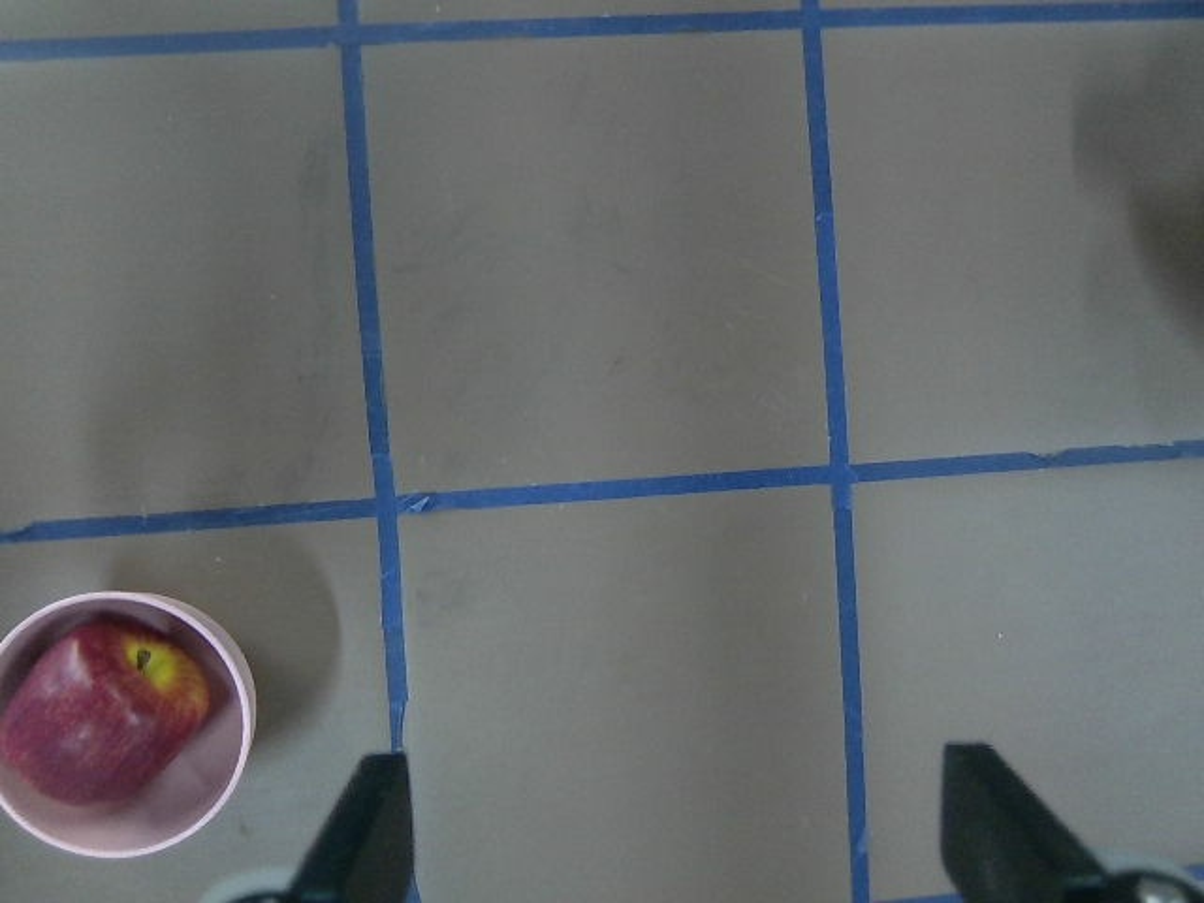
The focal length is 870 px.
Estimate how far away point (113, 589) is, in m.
0.435
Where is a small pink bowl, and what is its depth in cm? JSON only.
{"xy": [174, 807], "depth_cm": 41.3}
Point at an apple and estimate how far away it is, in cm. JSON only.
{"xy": [110, 704], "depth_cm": 37.0}
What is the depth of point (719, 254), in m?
0.449
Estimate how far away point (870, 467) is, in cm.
46.0
